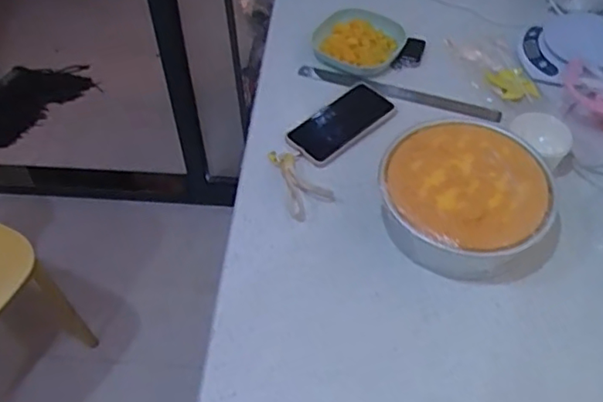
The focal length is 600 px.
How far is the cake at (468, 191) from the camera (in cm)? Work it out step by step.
Endpoints: (381, 198), (555, 198)
Real span ≈ 22.6 cm
Apparent span = 555 - 381 = 174 px
Depth = focal length · real span / apparent span = 600 · 22.6 / 174 = 77.9 cm
